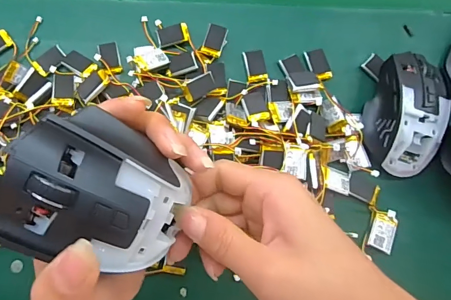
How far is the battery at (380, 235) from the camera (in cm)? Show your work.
Endpoints: (389, 210), (379, 251)
Real size ≈ 3.9 cm
Size in pixels = sqrt((389 - 379)^2 + (251 - 210)^2) = 42 px
Focal length ≈ 380 px
Depth = focal length * real size / size in pixels = 380 * 3.9 / 42 = 35.3 cm
